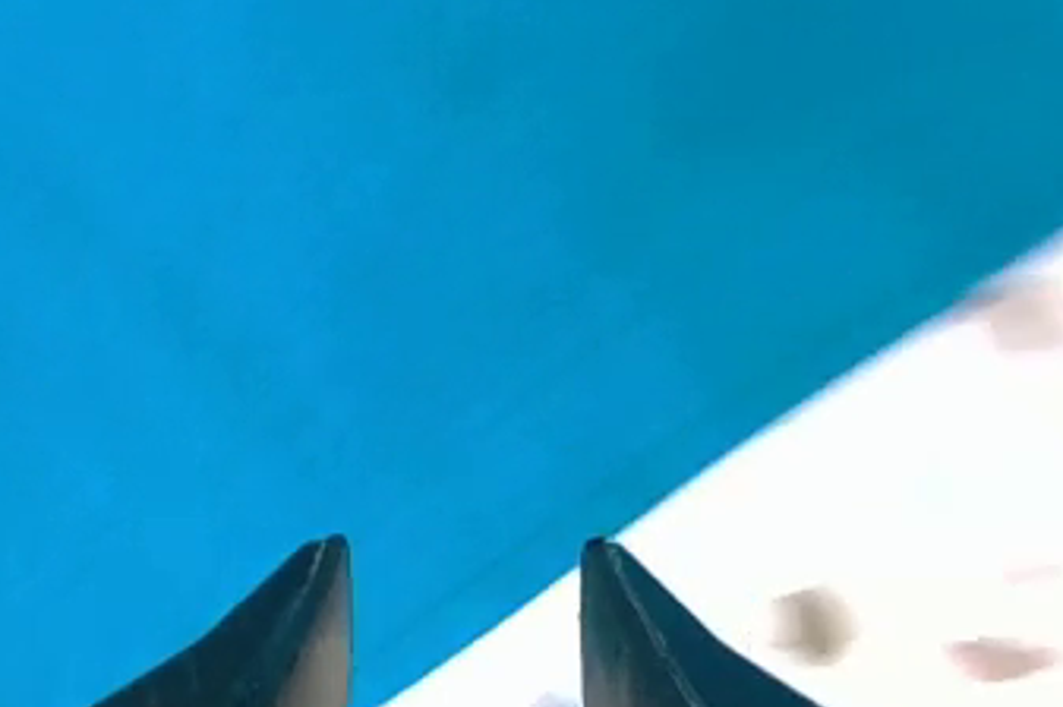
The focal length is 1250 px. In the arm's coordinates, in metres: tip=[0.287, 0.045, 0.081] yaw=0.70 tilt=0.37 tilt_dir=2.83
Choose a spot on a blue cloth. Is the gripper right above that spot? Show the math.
Blue cloth: pixel (80, 130)
Spot straight below the gripper: (556, 289)
Offset right in the picture ~ -0.084 m
Offset up in the picture ~ 0.023 m
Picture right, in the arm's axes = (cos(yaw), sin(yaw)) = (cos(0.70), sin(0.70)) = (0.765, 0.644)
Picture up, in the arm's axes = (-sin(yaw), cos(yaw)) = (-0.644, 0.765)
Move = offset right * picture right + offset up * picture up = -0.084 * (0.765, 0.644) + 0.023 * (-0.644, 0.765) = (-0.079, -0.037) m
Goal = tip + move = (0.287, 0.045) + (-0.079, -0.037) = (0.208, 0.008) m
Distance to move = sqrt((-0.079)**2 + (-0.037)**2) = 0.087 m
Lined up (within 0.02 m)? 0.087 >= 0.02, so no
